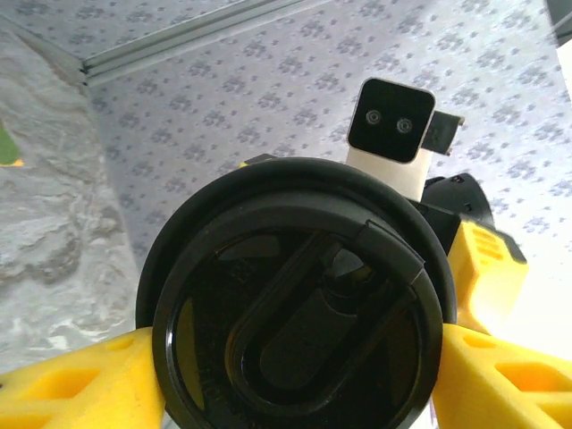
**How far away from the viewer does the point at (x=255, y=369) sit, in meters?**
about 0.084m

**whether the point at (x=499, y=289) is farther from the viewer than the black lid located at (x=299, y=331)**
yes

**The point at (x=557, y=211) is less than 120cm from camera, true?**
yes

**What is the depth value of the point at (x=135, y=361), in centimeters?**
about 7.4cm

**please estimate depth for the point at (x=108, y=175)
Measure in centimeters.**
about 72.2cm

